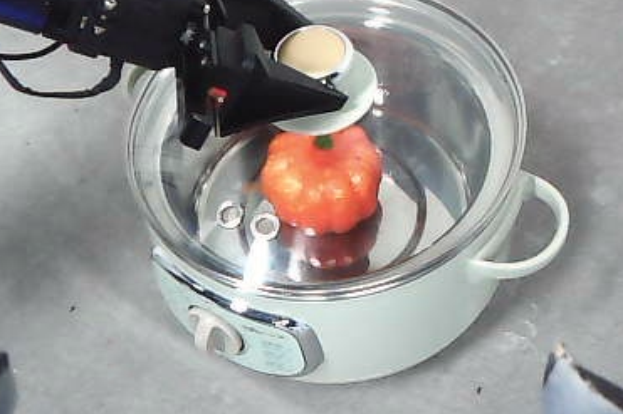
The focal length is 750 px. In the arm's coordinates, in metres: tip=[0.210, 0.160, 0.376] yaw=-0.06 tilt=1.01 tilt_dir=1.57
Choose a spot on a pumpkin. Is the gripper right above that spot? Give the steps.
Pumpkin: at (319, 178)
Where the gripper would land: below the image
Error right in the image ≈ 0.004 m
Error up in the image ≈ 0.256 m
Image right, in the arm's axes = (cos(yaw), sin(yaw)) = (cos(-0.06), sin(-0.06)) = (0.998, -0.060)
Image up, in the arm's axes = (-sin(yaw), cos(yaw)) = (0.060, 0.998)
Move = error right * image right + error up * image up = 0.004 * (0.998, -0.060) + 0.256 * (0.060, 0.998) = (0.019, 0.255) m
Target = tip + move = (0.210, 0.160) + (0.019, 0.255) = (0.229, 0.415) m
Distance to move = sqrt(0.019^2 + 0.255^2) = 0.256 m
Lined up (within 0.02 m)? 0.256 >= 0.02, so no
